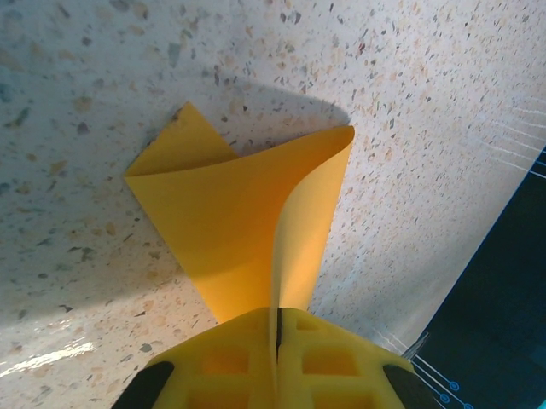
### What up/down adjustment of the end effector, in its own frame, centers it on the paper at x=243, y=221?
2.4 cm up

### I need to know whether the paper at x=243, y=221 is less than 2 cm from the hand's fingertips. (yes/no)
no

